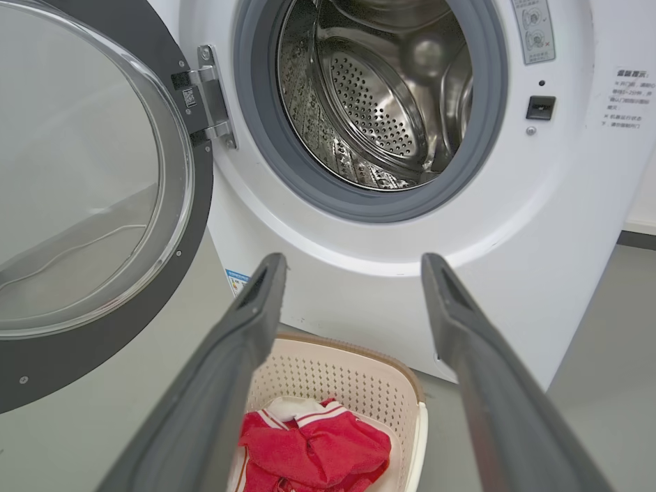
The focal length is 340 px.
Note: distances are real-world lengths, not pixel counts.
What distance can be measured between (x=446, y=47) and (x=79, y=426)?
990mm

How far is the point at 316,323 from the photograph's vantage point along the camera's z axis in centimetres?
66.7

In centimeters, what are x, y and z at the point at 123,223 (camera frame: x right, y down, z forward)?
(-25.7, -2.8, 44.0)

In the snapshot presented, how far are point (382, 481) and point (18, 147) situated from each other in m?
0.59

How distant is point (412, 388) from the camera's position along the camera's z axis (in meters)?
0.45

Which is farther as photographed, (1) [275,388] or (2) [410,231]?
(1) [275,388]

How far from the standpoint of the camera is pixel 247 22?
1.361ft

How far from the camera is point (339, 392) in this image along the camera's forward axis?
571mm

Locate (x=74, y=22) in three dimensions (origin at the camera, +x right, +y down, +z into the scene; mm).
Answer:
(-252, -222, 340)

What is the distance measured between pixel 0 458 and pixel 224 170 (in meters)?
0.64

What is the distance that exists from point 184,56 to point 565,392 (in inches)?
31.05

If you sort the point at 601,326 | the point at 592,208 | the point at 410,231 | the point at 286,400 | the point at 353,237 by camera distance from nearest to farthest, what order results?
1. the point at 592,208
2. the point at 410,231
3. the point at 353,237
4. the point at 286,400
5. the point at 601,326

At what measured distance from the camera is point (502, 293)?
42.7cm

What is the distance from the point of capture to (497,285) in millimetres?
425

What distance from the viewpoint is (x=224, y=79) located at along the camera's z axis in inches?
18.78

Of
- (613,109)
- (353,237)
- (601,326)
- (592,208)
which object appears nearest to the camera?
(613,109)

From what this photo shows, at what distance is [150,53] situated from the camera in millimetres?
406

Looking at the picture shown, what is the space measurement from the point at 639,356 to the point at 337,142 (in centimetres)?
74.4

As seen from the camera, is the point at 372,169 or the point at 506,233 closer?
the point at 506,233

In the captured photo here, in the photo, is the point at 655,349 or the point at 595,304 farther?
the point at 595,304

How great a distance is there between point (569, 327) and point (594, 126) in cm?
25.3

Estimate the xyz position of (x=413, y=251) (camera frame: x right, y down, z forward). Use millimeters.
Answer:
(120, 7, 478)

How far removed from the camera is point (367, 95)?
77.0cm
